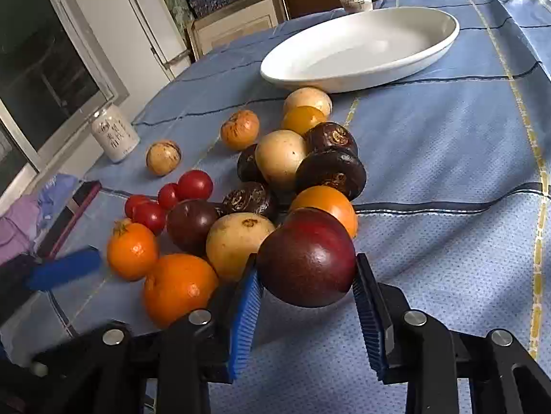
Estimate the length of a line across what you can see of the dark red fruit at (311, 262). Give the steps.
Physical size ≈ 3.7 cm
Edge pixels: (276, 229), (345, 295)
Apparent size = √((345 − 276)² + (295 − 229)²) = 95 px
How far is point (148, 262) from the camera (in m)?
0.199
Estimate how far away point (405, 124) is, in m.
0.235
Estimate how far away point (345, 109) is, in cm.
28.2
